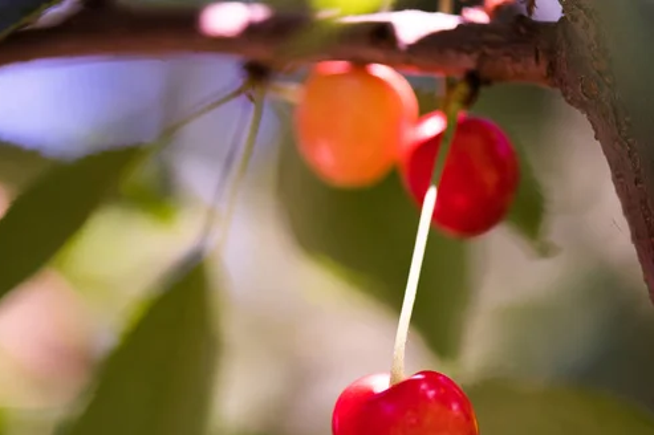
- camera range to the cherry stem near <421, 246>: 21 cm.
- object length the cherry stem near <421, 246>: 4 cm.
